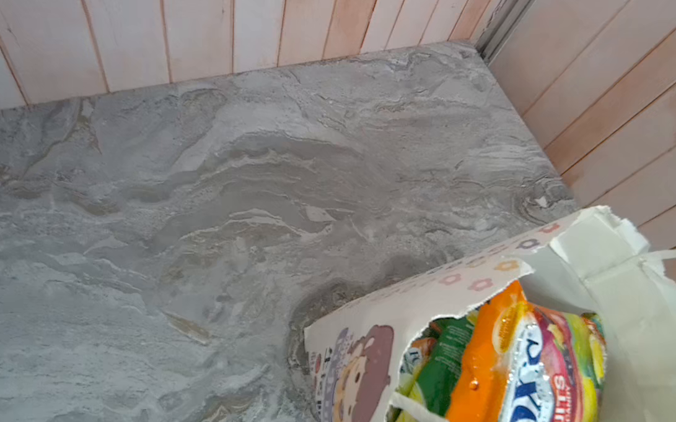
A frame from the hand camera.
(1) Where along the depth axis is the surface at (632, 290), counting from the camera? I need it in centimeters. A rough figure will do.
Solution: 28 centimeters
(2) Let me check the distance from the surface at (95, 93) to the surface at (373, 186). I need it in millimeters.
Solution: 341 millimeters
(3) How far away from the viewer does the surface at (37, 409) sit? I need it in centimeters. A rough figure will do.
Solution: 36 centimeters
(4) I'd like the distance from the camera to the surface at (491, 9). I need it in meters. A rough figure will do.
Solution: 0.72 meters
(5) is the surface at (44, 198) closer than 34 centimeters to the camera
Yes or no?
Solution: No
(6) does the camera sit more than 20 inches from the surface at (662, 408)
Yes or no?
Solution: No
